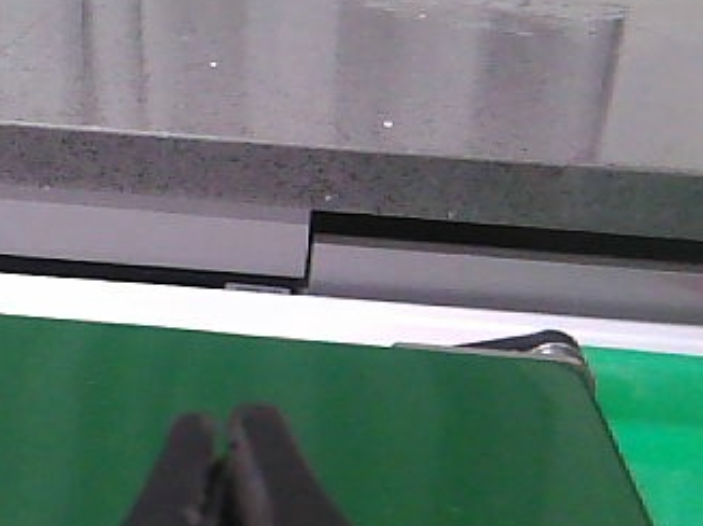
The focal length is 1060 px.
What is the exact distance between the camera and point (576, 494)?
36.6 centimetres

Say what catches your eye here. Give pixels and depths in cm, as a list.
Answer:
- green conveyor belt [72,423]: 36.5 cm

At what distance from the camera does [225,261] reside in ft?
2.052

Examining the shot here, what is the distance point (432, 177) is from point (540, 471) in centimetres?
24.8

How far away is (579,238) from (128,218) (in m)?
0.261

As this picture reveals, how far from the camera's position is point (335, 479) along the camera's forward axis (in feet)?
1.168

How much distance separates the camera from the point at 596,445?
0.394m

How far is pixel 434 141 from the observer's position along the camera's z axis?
2.008 ft

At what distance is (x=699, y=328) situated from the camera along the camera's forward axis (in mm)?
644

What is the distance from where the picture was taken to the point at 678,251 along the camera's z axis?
63.8 centimetres

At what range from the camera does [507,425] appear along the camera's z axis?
39.8 centimetres

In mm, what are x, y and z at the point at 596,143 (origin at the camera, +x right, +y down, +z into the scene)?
(140, -70, 634)

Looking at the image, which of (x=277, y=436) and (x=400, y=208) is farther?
(x=400, y=208)

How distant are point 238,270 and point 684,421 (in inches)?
9.88

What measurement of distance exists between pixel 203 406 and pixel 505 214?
0.270 metres

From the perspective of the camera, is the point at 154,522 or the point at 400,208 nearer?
the point at 154,522

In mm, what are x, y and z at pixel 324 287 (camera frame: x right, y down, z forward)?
(-16, 15, 639)
